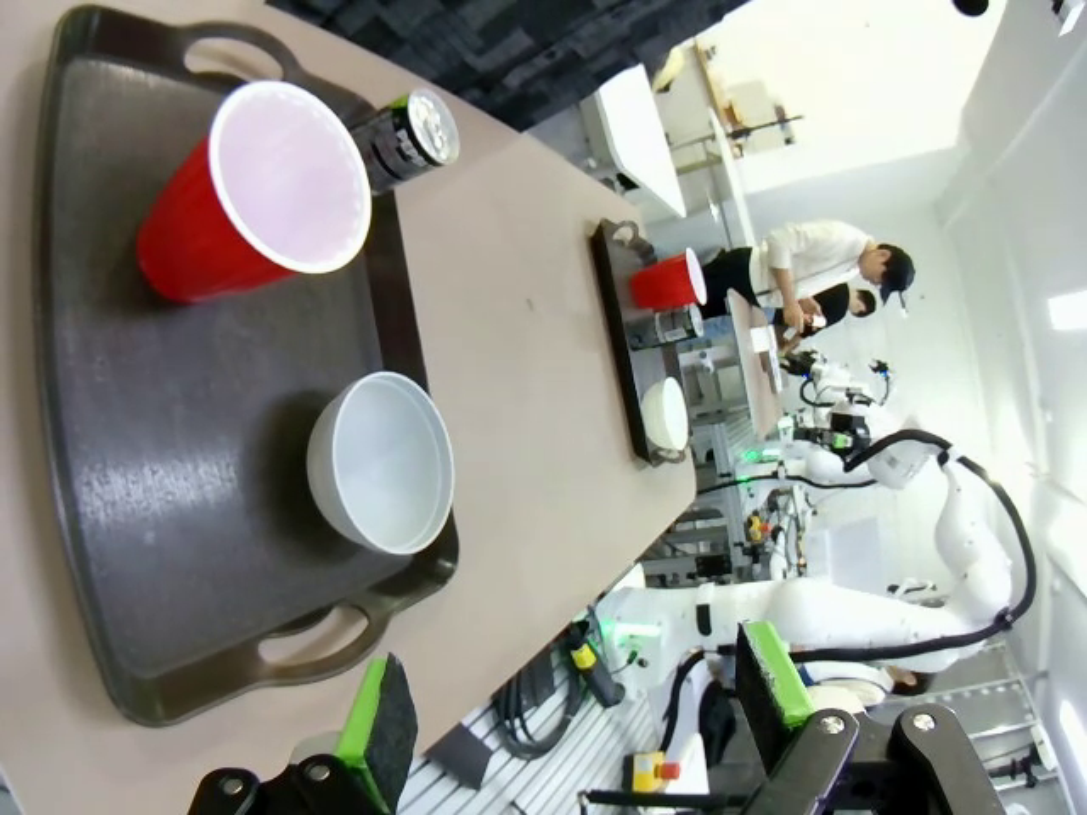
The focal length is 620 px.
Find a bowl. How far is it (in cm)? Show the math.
Location: (382, 464)
Edge pixels: (380, 372), (380, 552)
Size in pixels = 552 - 372 = 180 px
True size ≈ 11.7 cm
Depth = focal length * true size / size in pixels = 620 * 11.7 / 180 = 40.3 cm
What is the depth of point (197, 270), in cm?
26.7
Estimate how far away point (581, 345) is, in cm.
84.7
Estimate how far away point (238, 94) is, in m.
0.231
